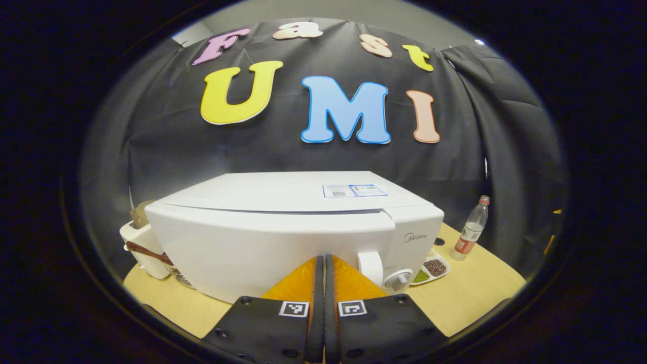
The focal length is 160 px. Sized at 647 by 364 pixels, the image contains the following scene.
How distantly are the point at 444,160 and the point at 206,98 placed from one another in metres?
1.132

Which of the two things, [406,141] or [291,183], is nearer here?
[291,183]

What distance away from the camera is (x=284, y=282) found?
0.097 metres

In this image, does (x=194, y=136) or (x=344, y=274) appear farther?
(x=194, y=136)

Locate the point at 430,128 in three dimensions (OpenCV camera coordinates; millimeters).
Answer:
(527, -319, 621)

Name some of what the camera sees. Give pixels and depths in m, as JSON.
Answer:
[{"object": "microwave oven", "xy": [303, 237], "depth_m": 0.141}]

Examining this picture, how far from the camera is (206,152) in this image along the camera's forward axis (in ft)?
1.600

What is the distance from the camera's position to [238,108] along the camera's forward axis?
0.480m

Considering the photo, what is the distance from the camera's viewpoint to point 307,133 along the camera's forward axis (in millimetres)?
568

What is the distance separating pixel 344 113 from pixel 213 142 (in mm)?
526

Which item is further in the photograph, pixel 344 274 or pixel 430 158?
pixel 430 158

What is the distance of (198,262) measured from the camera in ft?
0.488

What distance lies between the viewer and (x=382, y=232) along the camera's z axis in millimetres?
145

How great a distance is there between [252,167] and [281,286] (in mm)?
544

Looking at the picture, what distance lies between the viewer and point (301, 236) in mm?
140

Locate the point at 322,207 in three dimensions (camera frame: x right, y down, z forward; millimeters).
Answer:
(-1, 27, 175)

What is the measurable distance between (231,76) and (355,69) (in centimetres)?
53.7

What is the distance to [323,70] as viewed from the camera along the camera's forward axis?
1.673 feet
